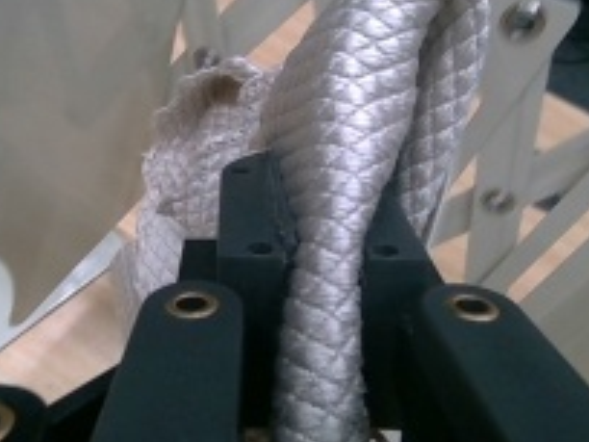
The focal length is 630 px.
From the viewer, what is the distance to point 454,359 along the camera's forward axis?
6.6 cm

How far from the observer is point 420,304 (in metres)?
0.07

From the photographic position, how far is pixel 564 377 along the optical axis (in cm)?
6.3

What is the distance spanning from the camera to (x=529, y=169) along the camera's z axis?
0.18 m

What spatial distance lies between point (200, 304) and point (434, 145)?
0.151 feet

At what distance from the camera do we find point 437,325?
0.07m

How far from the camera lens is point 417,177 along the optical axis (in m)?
0.10

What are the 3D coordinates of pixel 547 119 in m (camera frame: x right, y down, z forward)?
(0.152, -0.062, 0.389)

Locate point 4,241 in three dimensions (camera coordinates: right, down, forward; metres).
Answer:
(-0.075, 0.005, 0.157)

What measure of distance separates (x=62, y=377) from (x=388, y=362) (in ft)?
0.54

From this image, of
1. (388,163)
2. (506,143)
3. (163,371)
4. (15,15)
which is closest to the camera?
(163,371)

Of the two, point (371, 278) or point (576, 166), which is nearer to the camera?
point (371, 278)

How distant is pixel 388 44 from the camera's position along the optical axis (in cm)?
9.0

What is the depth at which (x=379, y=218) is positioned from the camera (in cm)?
9.0

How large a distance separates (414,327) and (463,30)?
0.05 meters

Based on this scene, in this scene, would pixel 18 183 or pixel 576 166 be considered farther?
pixel 576 166

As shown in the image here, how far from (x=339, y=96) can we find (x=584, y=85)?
5.823 ft

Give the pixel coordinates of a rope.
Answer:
(371, 114)
